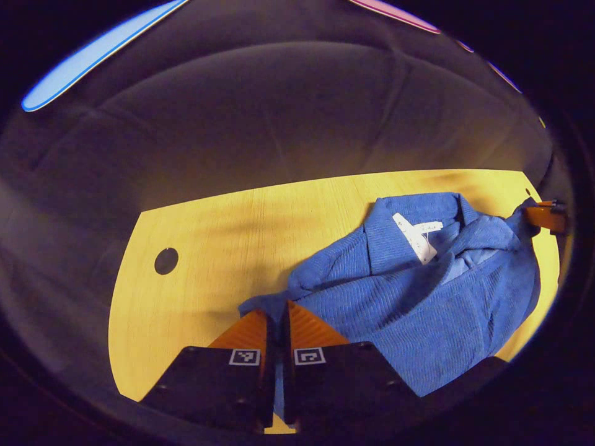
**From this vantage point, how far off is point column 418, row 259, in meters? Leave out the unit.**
0.192

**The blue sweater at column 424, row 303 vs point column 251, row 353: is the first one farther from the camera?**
yes

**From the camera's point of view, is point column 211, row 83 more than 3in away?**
yes

